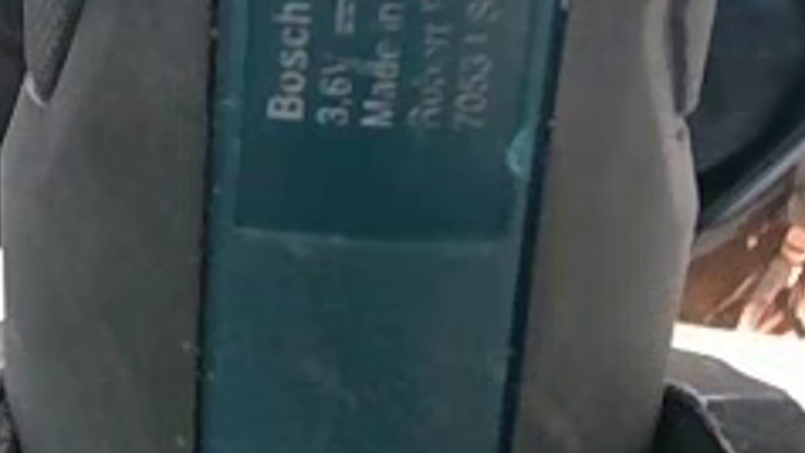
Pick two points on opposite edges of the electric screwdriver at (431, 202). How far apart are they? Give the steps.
Physical size: about 3.5 cm
Endpoints: (4, 193), (690, 209)
Size in the image = sqrt((690 - 4)^2 + (209 - 193)^2) = 686 px
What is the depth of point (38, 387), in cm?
7.1
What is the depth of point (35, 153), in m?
0.07
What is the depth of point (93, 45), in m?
0.06
